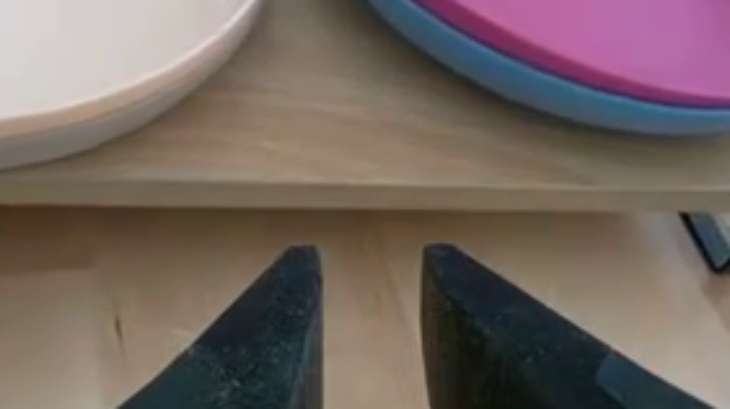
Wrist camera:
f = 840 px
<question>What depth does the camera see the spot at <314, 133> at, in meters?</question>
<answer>0.238 meters</answer>
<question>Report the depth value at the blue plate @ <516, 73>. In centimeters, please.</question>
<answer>23.1 centimeters</answer>
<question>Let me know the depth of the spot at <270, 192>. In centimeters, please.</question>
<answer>22.7 centimeters</answer>
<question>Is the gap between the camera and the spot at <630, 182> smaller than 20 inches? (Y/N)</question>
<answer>Y</answer>
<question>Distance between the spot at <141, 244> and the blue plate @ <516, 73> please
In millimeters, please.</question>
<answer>121 millimeters</answer>
